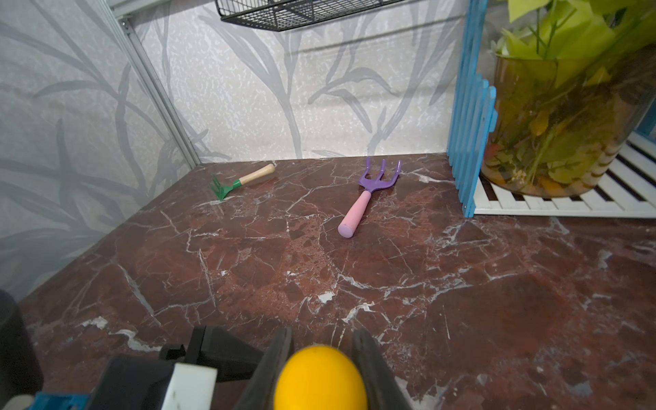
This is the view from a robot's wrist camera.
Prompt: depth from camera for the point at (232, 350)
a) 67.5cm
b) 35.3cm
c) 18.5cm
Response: c) 18.5cm

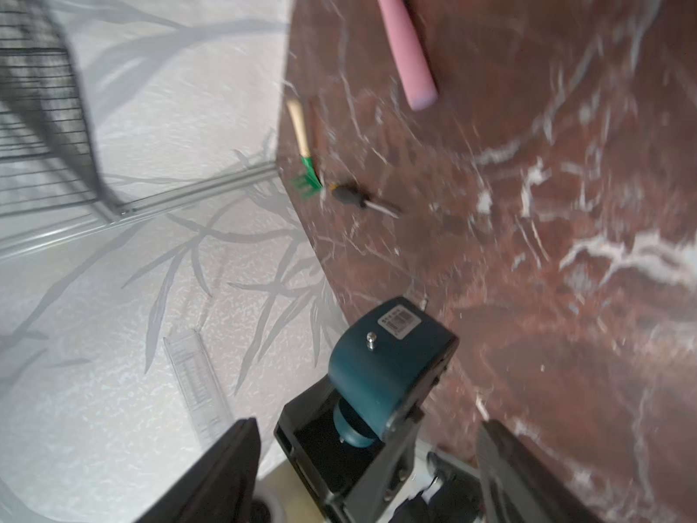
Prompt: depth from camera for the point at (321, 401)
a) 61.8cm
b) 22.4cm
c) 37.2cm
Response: b) 22.4cm

